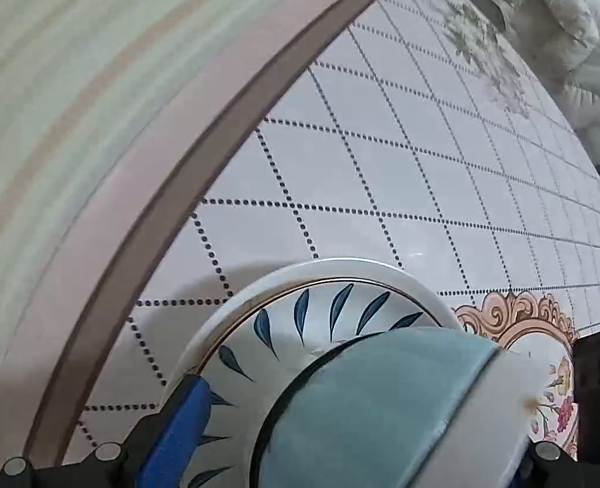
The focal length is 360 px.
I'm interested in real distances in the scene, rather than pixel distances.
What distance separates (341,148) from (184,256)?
0.399 ft

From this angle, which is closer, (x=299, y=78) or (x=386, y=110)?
(x=299, y=78)

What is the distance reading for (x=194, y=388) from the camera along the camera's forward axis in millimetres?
96

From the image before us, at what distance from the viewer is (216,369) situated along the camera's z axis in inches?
5.74

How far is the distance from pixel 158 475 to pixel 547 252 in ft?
1.273

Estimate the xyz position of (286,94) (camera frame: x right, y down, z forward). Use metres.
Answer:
(-0.010, -0.098, 0.221)

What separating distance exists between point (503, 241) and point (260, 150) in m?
0.224

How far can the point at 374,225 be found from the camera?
0.230 metres

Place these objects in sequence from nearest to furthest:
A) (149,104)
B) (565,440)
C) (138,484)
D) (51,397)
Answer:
(138,484), (51,397), (149,104), (565,440)

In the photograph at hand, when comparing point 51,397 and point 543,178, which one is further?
point 543,178

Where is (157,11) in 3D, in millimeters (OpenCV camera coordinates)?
(-99, -161, 194)

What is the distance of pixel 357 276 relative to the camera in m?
0.170

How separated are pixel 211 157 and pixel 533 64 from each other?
3.226ft

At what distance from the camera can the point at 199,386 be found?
0.098 m

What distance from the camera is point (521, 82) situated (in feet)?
1.144

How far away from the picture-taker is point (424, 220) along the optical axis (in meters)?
0.248

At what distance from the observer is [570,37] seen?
1.964 feet

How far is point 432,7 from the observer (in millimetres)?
304

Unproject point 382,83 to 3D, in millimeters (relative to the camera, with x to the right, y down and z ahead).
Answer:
(62, -126, 254)

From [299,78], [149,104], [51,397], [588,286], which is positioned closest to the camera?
[51,397]

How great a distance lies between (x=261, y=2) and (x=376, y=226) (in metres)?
0.190

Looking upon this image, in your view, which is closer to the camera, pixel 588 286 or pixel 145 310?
pixel 145 310

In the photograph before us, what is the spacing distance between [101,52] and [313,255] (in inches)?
7.44
